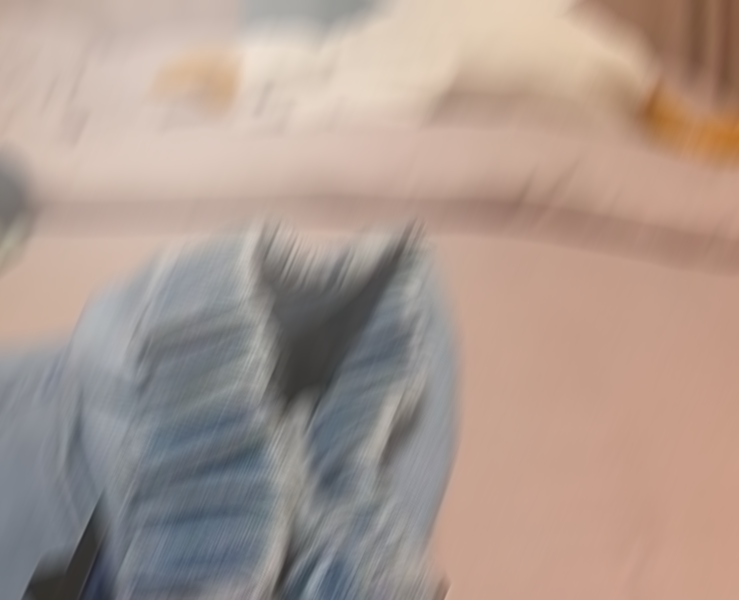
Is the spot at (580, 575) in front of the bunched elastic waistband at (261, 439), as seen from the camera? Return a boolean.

false

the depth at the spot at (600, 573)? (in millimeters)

226

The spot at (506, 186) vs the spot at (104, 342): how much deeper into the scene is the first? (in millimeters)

431

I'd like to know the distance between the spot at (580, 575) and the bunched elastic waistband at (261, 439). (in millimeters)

207

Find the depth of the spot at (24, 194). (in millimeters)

532

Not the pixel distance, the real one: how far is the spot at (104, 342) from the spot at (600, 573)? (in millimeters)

235

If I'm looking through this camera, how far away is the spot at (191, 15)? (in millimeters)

1211

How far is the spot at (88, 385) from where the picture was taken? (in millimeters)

103

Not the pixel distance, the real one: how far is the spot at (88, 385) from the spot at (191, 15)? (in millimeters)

1368

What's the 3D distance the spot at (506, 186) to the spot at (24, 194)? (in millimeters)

510

